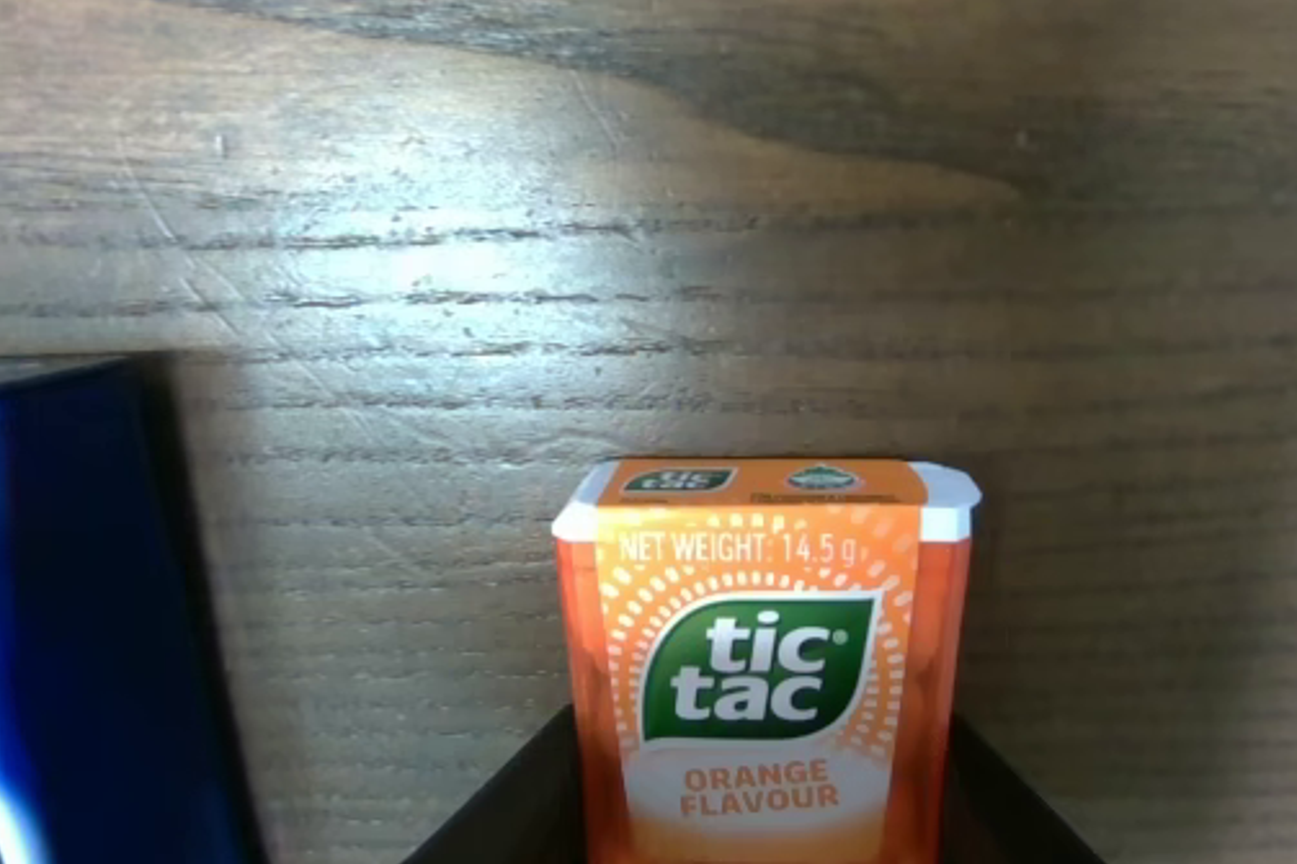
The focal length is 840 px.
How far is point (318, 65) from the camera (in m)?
0.08
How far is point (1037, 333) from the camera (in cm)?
8.6
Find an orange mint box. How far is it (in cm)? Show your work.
Location: (767, 571)
Endpoints: (573, 687), (952, 687)
Span in pixels = 952 - 573 = 379 px
Physical span ≈ 3.5 cm
Depth = focal length × physical span / span in pixels = 840 × 3.5 / 379 = 7.8 cm
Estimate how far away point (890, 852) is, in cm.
8.0
